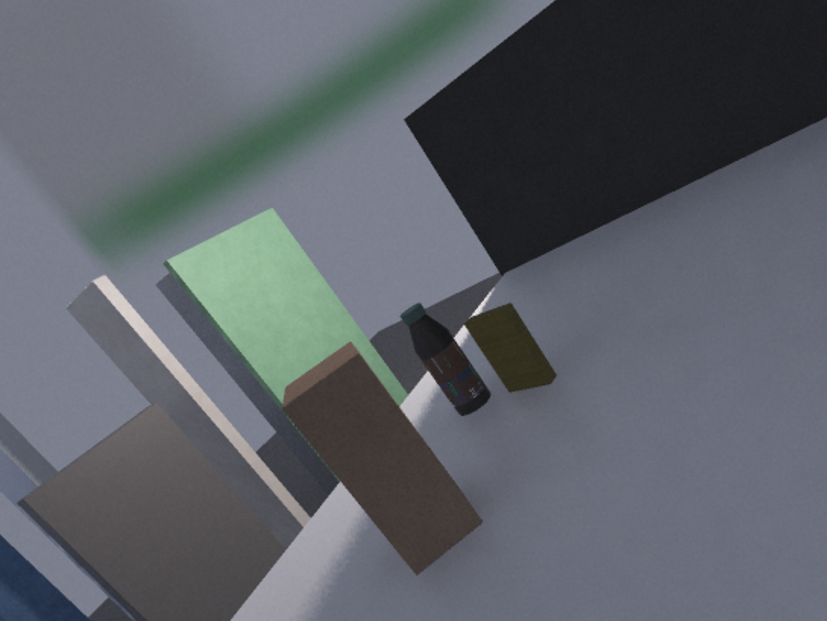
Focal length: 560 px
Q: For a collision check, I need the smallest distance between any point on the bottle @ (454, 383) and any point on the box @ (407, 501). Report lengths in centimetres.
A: About 15 cm.
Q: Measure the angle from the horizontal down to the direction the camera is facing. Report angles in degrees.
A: About 10 degrees.
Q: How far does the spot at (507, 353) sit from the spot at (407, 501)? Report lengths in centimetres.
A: About 24 cm.
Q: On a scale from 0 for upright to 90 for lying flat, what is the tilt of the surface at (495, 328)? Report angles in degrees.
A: About 0 degrees.
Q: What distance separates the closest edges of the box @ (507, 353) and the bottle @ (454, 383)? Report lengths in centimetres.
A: About 3 cm.
